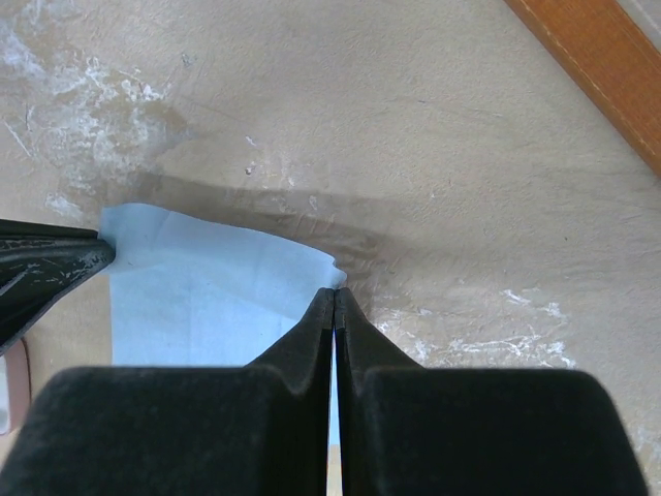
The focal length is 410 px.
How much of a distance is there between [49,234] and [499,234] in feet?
0.600

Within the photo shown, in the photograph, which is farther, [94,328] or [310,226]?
[94,328]

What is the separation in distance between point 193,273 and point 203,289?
1.0 cm

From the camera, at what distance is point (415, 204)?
172 mm

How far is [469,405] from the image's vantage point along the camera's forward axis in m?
0.032

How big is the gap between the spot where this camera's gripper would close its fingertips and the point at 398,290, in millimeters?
45

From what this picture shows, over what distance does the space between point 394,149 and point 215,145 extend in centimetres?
8.0

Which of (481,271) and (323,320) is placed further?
(481,271)

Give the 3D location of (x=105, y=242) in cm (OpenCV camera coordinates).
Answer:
(-10.4, -0.5, 18.0)

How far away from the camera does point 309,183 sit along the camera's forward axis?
0.586 ft

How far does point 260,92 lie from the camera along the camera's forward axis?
0.172 meters

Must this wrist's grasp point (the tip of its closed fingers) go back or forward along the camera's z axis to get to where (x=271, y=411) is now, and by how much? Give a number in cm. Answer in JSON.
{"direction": "back", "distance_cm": 11.4}

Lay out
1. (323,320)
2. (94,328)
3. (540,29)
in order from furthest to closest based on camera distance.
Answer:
(94,328), (540,29), (323,320)

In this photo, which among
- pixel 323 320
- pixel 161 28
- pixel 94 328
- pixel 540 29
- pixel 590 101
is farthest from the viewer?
pixel 94 328

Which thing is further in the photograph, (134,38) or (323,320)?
(134,38)

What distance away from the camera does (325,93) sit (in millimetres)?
167

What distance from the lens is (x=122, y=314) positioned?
21.6cm

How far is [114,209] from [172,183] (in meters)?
0.028

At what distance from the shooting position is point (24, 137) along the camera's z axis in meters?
0.199

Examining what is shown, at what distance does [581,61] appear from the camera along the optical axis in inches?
4.98

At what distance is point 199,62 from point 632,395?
0.239m

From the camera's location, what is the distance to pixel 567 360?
17.8cm

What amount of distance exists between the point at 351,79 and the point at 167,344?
6.34 inches

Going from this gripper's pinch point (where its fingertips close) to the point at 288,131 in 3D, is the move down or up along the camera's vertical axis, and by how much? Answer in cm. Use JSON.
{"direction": "up", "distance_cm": 6.8}

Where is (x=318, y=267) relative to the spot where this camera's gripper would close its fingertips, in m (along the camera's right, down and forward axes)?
(-0.006, -0.010, 0.009)

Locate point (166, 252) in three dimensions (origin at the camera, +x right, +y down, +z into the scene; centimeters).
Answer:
(-7.7, 0.0, 18.3)

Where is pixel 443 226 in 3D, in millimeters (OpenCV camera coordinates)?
(45, -11, 173)
